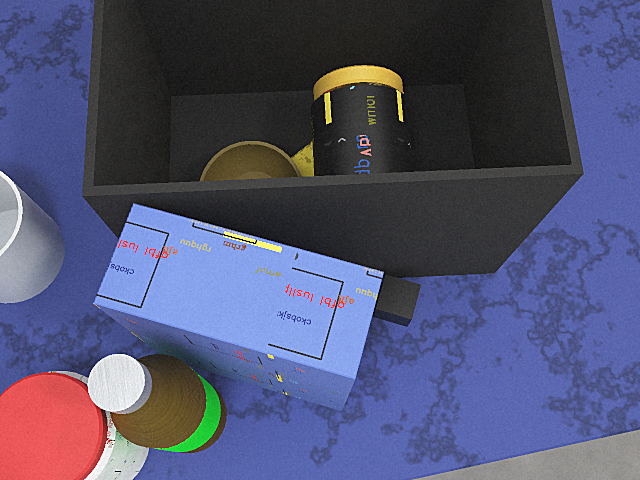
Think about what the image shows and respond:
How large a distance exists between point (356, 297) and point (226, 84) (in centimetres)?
33.8

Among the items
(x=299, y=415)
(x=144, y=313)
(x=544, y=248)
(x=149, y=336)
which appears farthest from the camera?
(x=544, y=248)

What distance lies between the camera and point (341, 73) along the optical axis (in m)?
0.557

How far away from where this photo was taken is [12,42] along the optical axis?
2.297ft

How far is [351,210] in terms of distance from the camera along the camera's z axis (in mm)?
456

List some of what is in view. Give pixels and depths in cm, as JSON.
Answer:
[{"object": "bottle", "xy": [158, 402], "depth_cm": 40.2}]

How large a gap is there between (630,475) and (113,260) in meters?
1.105

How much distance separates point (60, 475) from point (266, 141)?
34.8 centimetres

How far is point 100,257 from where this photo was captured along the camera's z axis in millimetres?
628

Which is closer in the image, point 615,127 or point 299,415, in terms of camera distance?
point 299,415

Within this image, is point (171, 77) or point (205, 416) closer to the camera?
point (205, 416)

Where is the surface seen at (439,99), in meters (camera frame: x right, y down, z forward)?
(0.117, -0.138, 0.678)

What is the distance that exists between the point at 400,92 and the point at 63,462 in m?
0.369

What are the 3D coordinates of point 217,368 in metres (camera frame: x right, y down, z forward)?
(-0.081, 0.101, 0.546)

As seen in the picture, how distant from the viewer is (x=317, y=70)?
648 mm

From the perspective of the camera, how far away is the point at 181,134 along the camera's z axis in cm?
66.5

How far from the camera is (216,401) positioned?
20.79 inches

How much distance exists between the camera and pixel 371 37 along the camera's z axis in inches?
23.73
